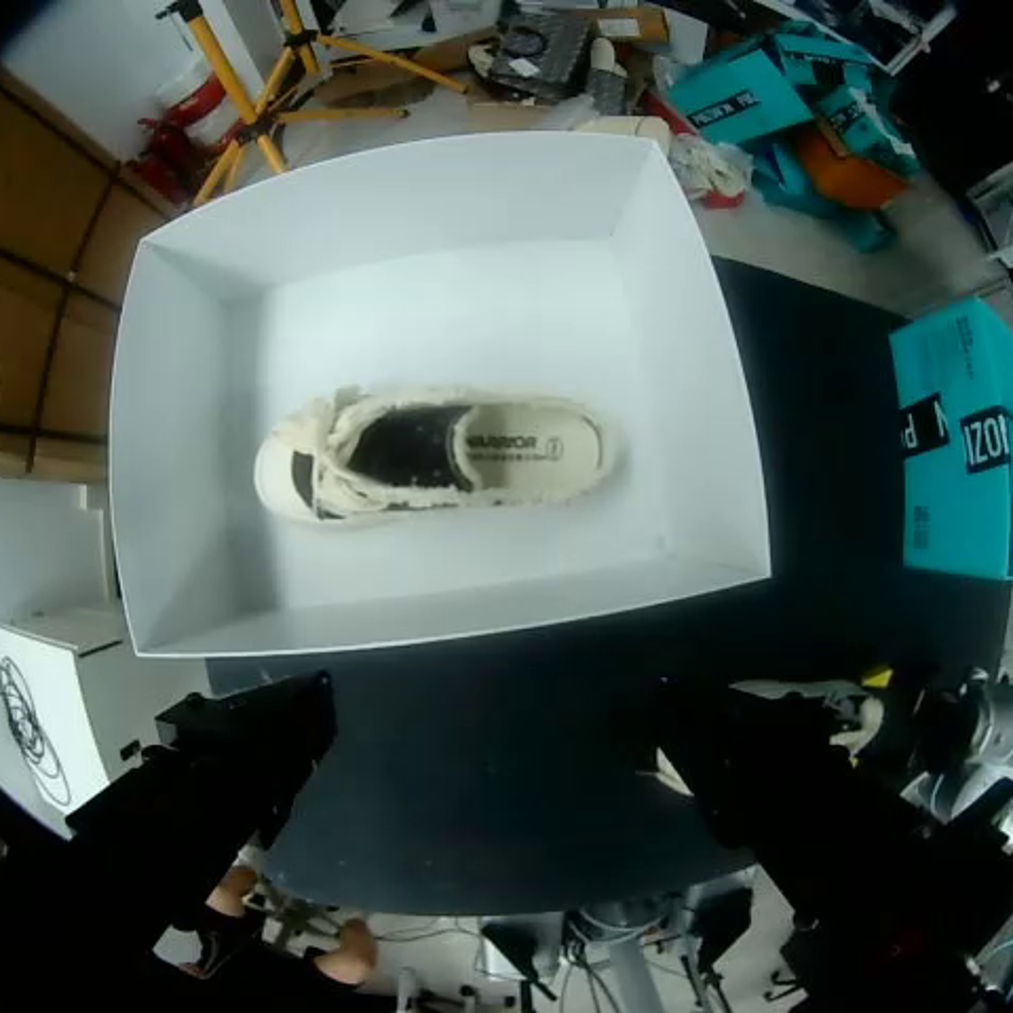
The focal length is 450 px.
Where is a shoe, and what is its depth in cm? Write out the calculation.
Location: (359, 454)
Edges: (426, 391), (436, 506)
Apparent size = sqrt((436 - 426)^2 + (506 - 391)^2) = 115 px
True size ≈ 6.8 cm
Distance from the camera = focal length * true size / apparent size = 450 * 6.8 / 115 = 26.6 cm
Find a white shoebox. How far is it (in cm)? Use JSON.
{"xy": [490, 262], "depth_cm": 34.0}
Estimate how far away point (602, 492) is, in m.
0.342
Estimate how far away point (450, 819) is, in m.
0.345
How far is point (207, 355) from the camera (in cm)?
30.9
